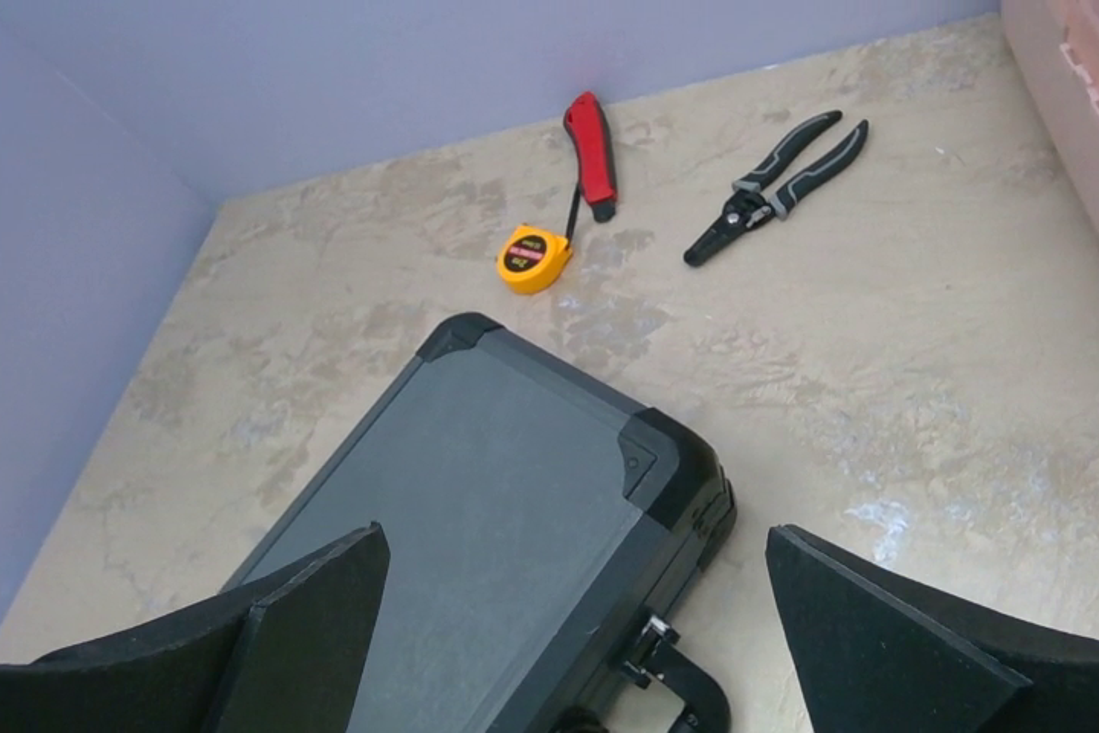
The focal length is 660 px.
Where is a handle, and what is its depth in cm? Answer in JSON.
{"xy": [802, 136], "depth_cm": 52.5}
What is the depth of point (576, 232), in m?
0.581
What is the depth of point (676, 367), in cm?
47.3
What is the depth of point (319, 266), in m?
0.704
